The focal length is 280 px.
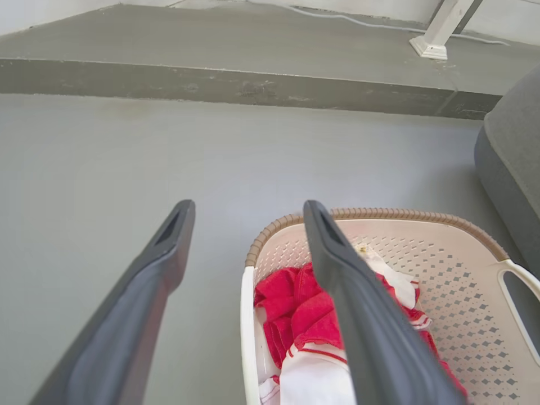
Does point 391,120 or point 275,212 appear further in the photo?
point 391,120

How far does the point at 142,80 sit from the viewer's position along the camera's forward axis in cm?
48.6

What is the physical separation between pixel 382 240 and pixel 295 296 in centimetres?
12.7

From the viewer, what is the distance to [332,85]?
0.552 metres

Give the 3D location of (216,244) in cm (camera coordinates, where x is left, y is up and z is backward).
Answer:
(7.7, -6.1, -39.2)

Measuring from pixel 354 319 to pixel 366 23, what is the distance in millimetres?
831

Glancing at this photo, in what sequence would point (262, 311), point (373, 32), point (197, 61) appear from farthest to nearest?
point (373, 32)
point (197, 61)
point (262, 311)

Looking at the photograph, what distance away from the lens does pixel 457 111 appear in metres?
0.648

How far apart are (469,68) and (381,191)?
435 millimetres

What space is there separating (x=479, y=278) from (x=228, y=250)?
302mm

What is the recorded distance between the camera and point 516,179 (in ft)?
1.396

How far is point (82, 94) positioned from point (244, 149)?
345 mm

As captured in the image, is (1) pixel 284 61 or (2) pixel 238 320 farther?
(1) pixel 284 61

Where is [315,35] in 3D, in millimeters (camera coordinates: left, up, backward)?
(-104, 386, -626)

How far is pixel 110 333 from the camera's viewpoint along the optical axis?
5.6 centimetres

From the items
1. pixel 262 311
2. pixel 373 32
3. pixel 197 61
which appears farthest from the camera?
pixel 373 32

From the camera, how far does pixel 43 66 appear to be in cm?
43.4

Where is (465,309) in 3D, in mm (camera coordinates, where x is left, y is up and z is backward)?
(-230, -127, -343)

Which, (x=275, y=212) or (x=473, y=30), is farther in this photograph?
(x=473, y=30)

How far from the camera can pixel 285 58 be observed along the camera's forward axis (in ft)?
1.809

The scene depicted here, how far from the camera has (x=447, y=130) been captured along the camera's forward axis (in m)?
0.637

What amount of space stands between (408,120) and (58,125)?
0.716 meters

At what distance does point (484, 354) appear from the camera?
316 mm
